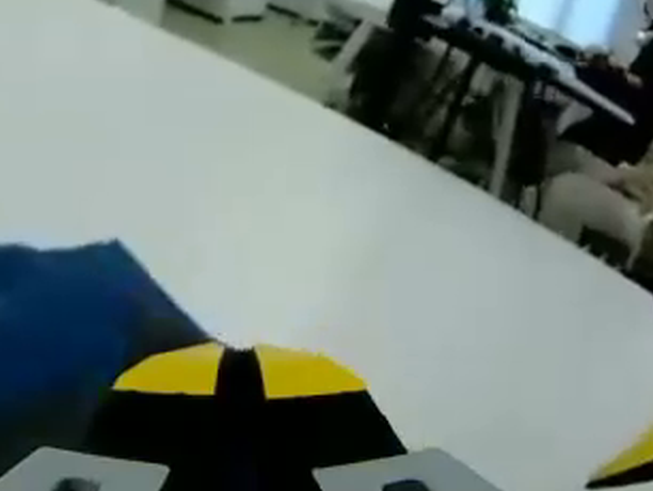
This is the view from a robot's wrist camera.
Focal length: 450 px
* **foreground pick, pixel [272, 393] vs pixel [506, 406]:** Pixel [272, 393].
* **pixel [30, 43] rearward offset from pixel [41, 406]:** 24.4 cm.
* **Distance (pixel [506, 406], pixel [316, 129]):** 31.3 cm.
* **pixel [316, 129] depth from viewpoint:** 43.9 cm.
